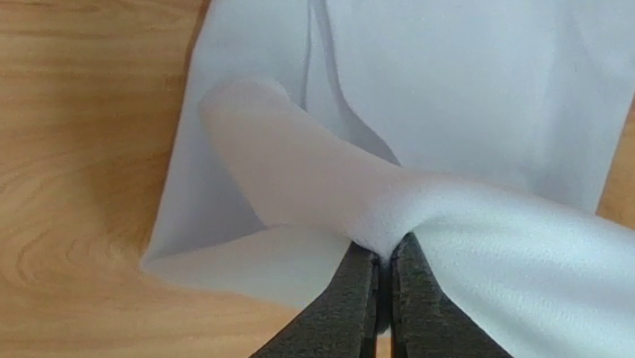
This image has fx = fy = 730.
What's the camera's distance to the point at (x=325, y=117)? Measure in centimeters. About 30.8 cm.
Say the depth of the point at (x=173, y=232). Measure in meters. About 0.282 m.
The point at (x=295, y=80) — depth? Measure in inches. About 11.8 in.
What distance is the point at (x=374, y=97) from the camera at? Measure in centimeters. About 31.5 cm.
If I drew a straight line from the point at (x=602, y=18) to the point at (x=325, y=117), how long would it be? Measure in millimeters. About 159 mm.
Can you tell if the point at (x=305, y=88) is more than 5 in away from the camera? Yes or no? Yes.
